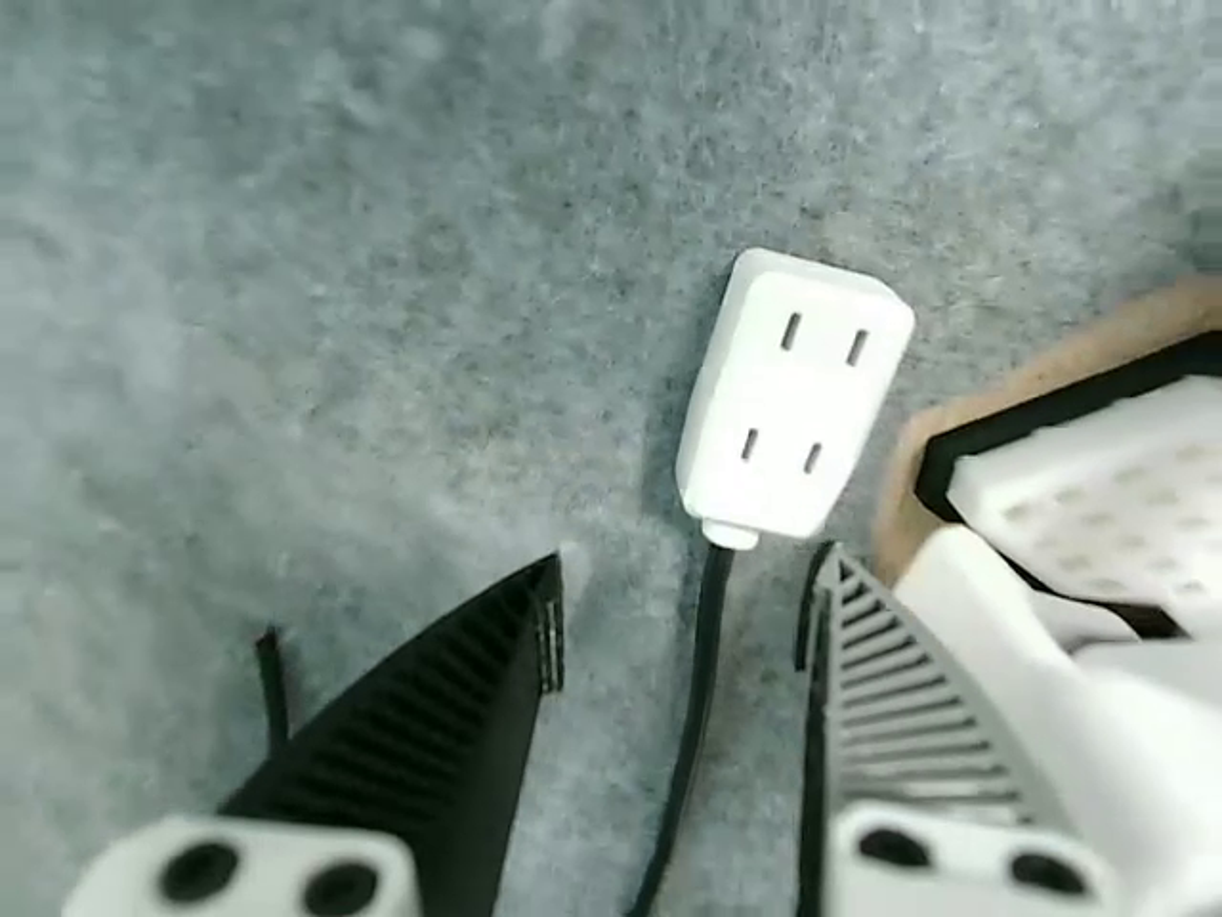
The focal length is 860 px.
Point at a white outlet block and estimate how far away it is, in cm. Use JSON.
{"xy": [793, 396], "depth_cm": 15.2}
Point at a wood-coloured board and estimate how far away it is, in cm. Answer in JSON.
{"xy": [1016, 386], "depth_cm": 16.9}
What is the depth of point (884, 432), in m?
0.173
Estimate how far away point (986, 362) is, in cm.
16.6
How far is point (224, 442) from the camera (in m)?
0.173
